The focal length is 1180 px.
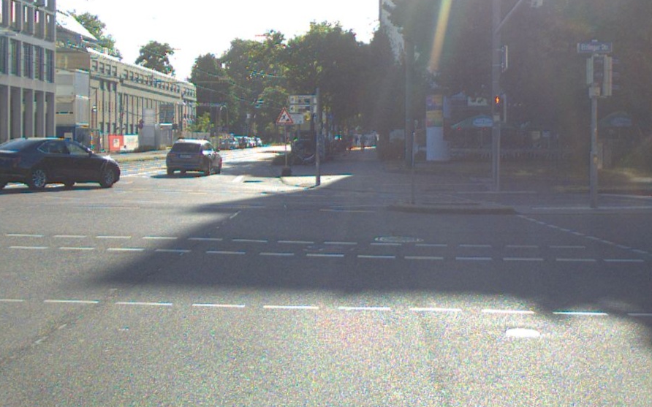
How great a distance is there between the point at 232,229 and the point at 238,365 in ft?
38.9

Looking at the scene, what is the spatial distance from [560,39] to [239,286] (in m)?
36.3

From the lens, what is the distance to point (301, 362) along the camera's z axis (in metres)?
8.64

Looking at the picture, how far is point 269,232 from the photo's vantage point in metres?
19.8

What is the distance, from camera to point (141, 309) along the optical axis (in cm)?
1112

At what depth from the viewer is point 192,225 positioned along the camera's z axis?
20.8 metres

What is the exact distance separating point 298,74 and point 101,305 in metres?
68.6

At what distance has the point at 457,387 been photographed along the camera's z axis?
7.08 meters

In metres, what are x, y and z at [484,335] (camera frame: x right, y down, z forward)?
(1.33, 1.05, 9.86)

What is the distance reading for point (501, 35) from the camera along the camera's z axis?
44.1 m

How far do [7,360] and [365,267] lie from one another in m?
7.18

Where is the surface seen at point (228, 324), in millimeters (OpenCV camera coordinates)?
(-828, 982, 10225)

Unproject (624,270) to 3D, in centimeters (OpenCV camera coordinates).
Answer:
(378, 82, 1480)

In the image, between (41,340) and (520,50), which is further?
(520,50)

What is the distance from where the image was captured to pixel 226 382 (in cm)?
790

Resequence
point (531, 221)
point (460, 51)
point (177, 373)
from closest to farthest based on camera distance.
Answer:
point (177, 373) < point (531, 221) < point (460, 51)

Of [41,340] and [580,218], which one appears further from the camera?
[580,218]

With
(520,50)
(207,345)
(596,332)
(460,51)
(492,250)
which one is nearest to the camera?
(207,345)

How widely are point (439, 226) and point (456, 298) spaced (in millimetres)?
9083

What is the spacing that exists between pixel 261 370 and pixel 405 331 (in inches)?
78.8

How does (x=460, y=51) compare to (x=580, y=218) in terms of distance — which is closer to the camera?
(x=580, y=218)

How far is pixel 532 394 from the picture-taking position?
7537mm

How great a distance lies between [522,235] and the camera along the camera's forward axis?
19599 mm
